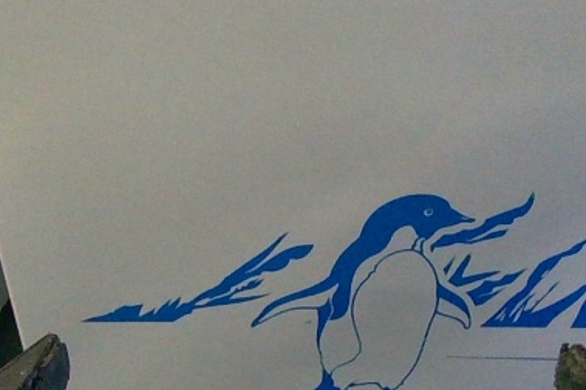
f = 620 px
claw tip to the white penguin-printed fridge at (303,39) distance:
161 mm
